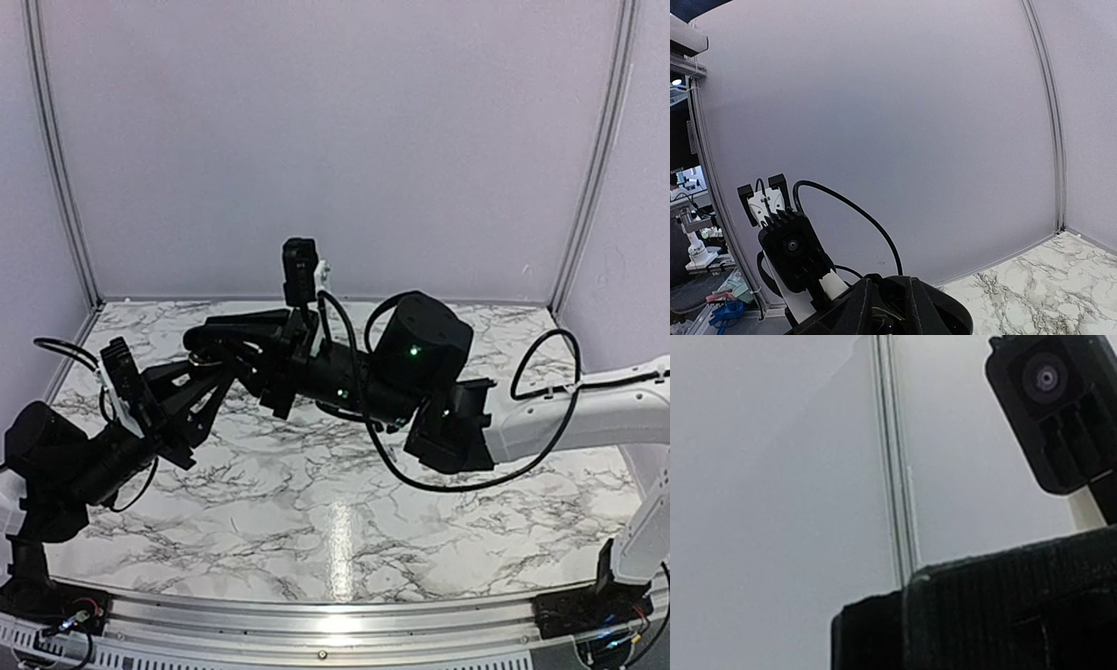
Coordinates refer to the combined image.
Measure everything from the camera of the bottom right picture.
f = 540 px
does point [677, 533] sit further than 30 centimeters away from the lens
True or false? true
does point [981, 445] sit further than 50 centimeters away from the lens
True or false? true
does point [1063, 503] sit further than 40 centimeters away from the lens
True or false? true
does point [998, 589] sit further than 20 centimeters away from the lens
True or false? false
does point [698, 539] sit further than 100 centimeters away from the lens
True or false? false
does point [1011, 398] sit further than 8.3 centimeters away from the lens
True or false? true
